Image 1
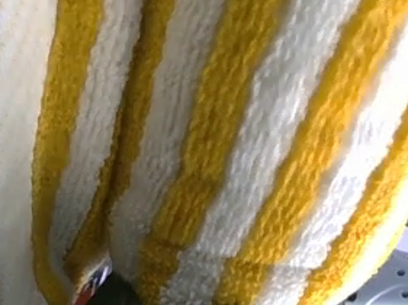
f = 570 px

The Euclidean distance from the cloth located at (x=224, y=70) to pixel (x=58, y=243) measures 4.9 cm.
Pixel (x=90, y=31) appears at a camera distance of 9.2 cm.
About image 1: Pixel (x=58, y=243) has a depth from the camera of 11.1 cm.
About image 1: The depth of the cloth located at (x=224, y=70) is 9.2 cm.
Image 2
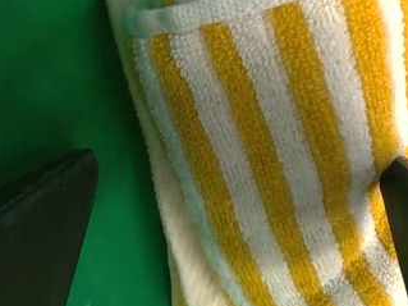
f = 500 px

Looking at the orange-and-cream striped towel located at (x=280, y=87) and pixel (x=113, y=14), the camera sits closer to the orange-and-cream striped towel located at (x=280, y=87).
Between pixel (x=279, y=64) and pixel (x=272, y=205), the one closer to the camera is pixel (x=279, y=64).
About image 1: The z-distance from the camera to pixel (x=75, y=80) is 9.5 cm.
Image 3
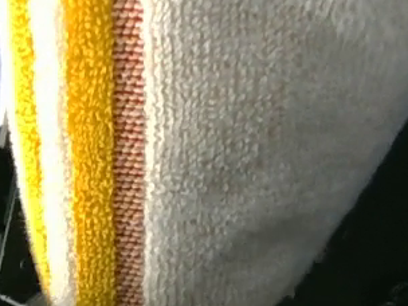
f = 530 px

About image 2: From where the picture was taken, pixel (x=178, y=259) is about 17.4 cm away.
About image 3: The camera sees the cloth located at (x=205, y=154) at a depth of 8.4 cm.
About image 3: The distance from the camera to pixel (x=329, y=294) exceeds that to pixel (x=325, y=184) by 5.6 cm.
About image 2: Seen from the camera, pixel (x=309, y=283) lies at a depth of 15.3 cm.
